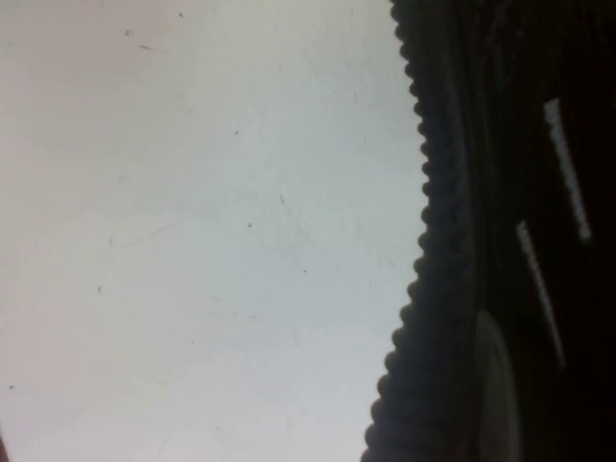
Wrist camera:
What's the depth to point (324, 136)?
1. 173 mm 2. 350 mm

2.

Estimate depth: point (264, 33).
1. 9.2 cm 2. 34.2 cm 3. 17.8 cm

2.

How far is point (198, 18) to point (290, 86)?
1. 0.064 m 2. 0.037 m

1.

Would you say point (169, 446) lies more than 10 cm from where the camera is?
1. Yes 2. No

1.

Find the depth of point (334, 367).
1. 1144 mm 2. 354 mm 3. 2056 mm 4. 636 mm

2.

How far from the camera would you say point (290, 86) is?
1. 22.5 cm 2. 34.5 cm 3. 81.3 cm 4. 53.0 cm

2.

